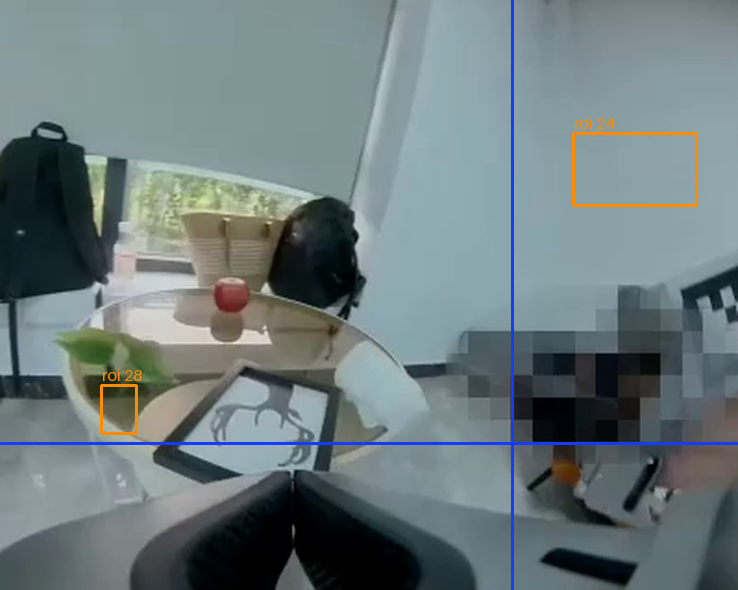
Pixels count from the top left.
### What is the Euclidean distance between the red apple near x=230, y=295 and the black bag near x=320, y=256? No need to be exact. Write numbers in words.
Forty-one centimetres.

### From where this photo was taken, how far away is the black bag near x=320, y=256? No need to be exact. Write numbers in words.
Ninety centimetres.

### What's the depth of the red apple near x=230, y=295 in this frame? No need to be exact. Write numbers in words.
Fifty-four centimetres.

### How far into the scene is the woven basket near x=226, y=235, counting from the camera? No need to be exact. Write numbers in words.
Eighty-one centimetres.

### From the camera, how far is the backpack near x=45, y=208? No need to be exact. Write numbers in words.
Forty-four centimetres.

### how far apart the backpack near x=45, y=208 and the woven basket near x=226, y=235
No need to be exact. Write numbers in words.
Fifty-six centimetres.

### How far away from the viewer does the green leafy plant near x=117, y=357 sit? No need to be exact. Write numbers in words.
Twenty-six centimetres.

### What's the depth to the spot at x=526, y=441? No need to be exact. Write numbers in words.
One hundred thirty-five centimetres.

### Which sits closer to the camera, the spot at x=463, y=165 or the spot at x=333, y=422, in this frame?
The spot at x=333, y=422.

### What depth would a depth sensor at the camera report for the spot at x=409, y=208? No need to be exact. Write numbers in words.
One hundred seventeen centimetres.

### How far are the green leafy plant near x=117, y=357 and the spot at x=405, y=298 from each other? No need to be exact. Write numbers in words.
One hundred eighteen centimetres.

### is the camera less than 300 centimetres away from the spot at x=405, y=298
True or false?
True.

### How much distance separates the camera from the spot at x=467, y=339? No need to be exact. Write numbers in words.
One hundred seventy-eight centimetres.

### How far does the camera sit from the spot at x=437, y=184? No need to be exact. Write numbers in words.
One hundred twenty-two centimetres.

